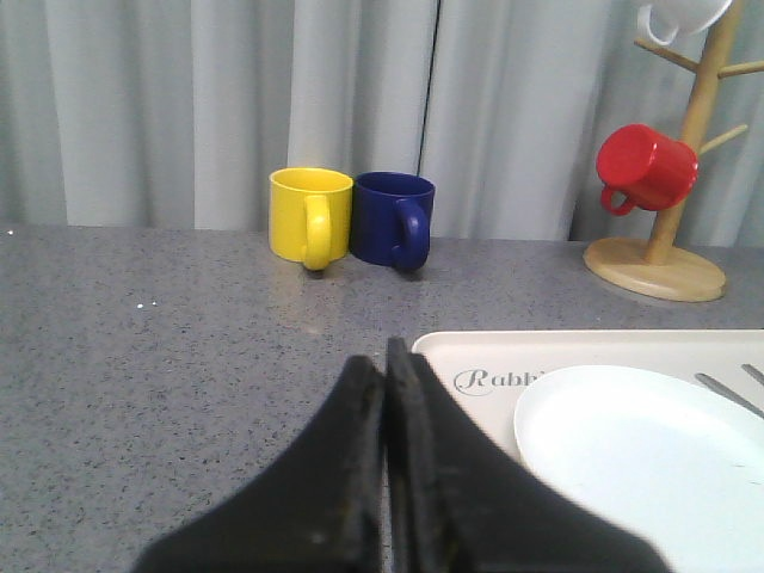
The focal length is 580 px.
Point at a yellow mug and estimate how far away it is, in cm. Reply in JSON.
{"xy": [308, 226], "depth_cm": 56.0}
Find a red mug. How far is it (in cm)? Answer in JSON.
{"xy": [646, 166], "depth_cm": 55.5}
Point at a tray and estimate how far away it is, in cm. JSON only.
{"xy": [486, 369], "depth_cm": 45.7}
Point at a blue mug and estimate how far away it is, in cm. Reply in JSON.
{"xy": [390, 215], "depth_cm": 59.5}
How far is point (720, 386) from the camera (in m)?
0.467
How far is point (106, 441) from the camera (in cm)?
35.3
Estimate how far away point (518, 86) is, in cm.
66.4
